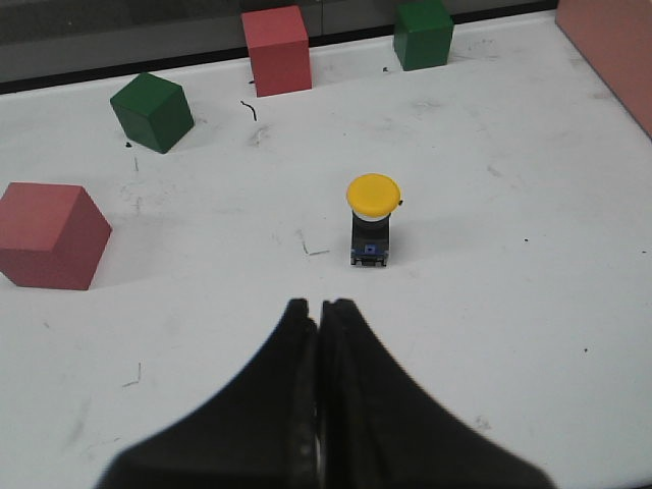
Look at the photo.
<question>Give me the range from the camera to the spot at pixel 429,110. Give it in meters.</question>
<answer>0.505 meters</answer>
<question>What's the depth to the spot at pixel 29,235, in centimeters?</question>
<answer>36.0 centimeters</answer>
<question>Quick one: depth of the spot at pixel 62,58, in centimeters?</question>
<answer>53.8 centimeters</answer>
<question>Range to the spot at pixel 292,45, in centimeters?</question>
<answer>48.3 centimeters</answer>
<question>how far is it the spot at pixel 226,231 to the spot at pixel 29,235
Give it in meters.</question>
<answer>0.144 meters</answer>
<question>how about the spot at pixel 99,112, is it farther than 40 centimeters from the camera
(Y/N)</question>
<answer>Y</answer>
